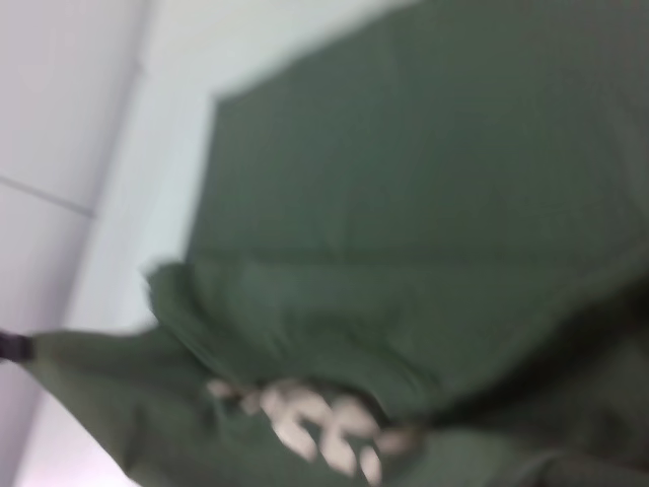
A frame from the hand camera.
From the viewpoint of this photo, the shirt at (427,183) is 40.3 centimeters away.
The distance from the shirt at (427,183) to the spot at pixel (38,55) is 69.0 centimeters.
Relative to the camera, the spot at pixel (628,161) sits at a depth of 30.0 centimeters.
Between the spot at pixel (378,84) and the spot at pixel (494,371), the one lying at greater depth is the spot at pixel (378,84).
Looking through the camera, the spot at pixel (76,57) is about 89.4 centimeters away.
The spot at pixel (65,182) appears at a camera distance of 89.8 centimeters.
